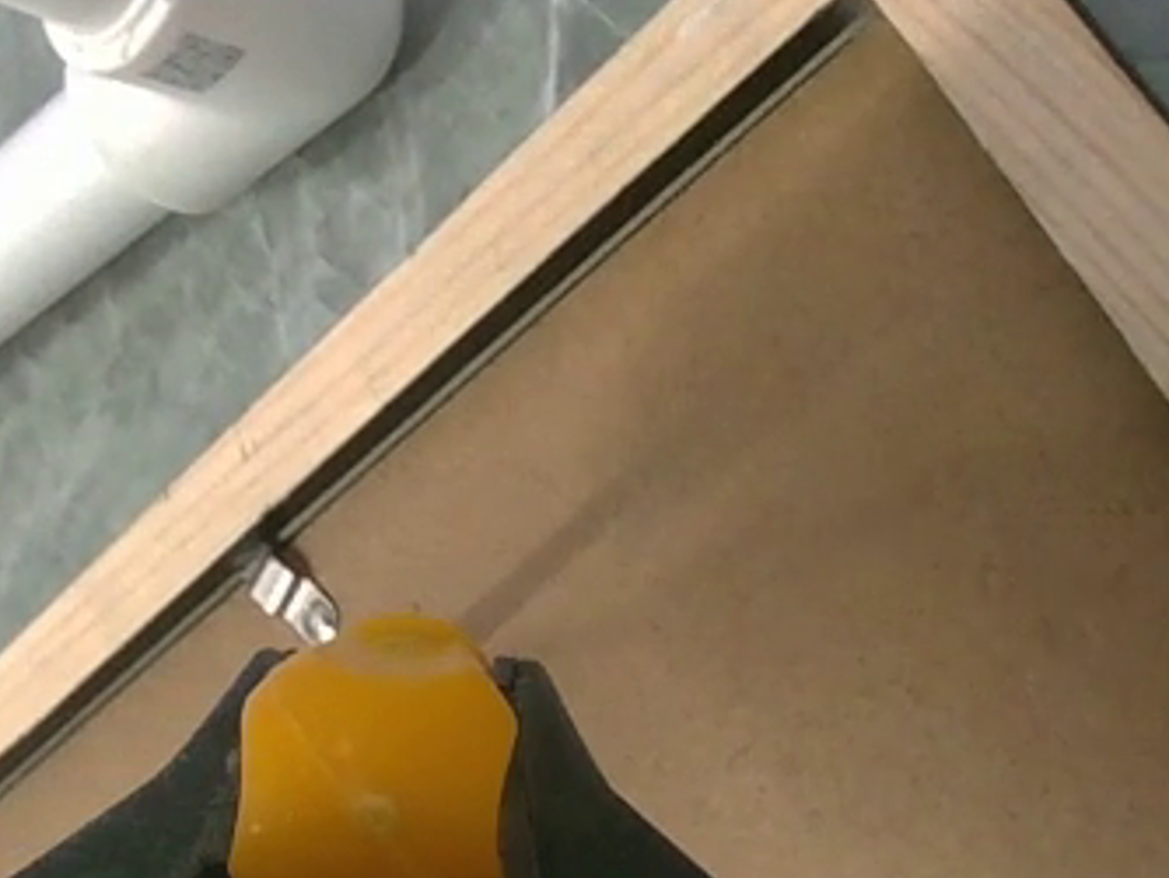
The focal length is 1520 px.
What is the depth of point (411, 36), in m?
0.227
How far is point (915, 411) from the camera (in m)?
0.170
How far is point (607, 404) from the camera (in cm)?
19.5
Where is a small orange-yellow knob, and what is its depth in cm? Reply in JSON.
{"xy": [379, 732], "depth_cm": 9.6}
